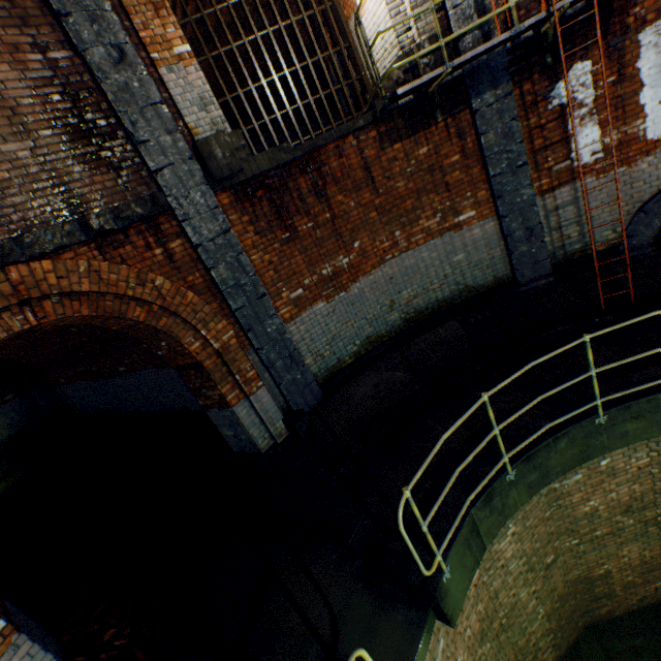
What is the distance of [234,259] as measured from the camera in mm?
5426

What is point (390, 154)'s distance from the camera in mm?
6199

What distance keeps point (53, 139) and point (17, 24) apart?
4.33 ft

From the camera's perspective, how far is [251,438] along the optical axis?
5977 millimetres

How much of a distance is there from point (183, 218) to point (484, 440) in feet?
16.7

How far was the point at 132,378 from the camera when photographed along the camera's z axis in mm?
8711

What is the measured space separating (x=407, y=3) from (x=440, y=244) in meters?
3.97

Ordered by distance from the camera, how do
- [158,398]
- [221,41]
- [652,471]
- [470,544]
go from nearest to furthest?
1. [470,544]
2. [652,471]
3. [158,398]
4. [221,41]

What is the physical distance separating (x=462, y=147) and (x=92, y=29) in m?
5.89

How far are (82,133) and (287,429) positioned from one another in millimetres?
5403

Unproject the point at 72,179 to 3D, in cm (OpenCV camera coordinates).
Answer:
(-334, -196, 429)

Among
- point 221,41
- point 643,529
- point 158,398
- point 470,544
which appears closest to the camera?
point 470,544

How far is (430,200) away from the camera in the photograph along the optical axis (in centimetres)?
655

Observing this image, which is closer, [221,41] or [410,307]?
[410,307]

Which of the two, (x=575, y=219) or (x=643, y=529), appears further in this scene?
(x=575, y=219)

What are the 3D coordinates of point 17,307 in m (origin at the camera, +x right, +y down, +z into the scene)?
(-3.60, -0.27, 3.80)

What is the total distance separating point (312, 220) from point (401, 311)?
8.78ft

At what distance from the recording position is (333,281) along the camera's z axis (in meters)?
6.52

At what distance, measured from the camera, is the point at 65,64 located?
425 cm

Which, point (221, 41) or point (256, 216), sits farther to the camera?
point (221, 41)

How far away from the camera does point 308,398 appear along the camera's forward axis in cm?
636

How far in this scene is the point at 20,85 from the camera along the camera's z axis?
3.98 meters

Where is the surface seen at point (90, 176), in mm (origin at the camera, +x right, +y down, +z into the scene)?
(-3204, -2060, 4410)
